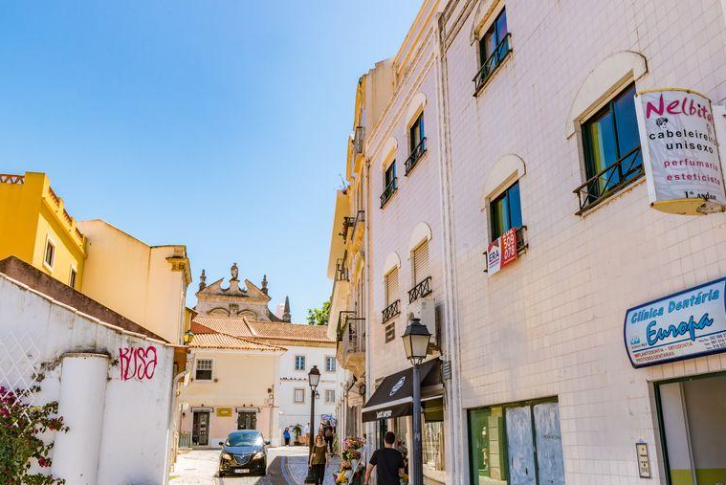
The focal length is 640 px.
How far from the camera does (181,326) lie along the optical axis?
26401 mm

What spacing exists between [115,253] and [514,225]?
20611 millimetres

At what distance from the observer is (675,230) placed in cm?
643

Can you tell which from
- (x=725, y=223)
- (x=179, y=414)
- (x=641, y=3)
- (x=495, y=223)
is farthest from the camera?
(x=179, y=414)

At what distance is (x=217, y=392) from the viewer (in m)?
45.0

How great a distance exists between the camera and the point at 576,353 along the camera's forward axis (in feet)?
26.2

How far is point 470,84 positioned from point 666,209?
7060mm

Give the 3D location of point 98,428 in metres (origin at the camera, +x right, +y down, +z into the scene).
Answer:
(-3.74, 2.62, 9.00)

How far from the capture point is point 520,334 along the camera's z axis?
948cm

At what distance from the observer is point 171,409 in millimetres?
10644

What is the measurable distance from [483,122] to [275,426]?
3873 cm

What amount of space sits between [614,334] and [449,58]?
786cm

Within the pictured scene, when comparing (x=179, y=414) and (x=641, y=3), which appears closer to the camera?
(x=641, y=3)

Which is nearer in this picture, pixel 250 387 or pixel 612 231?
pixel 612 231

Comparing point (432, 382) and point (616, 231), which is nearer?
point (616, 231)

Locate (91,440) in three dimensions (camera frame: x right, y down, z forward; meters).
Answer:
(-3.79, 2.76, 8.88)

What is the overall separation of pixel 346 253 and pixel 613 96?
787 inches

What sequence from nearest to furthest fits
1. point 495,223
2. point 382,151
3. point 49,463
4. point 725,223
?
1. point 725,223
2. point 49,463
3. point 495,223
4. point 382,151

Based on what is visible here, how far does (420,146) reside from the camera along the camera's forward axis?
1476 cm

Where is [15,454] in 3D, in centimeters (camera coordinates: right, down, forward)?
(-474, 290, 871)

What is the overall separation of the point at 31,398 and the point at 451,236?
7.65 metres

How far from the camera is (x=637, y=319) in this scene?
6724mm

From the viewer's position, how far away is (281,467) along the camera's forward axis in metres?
27.1
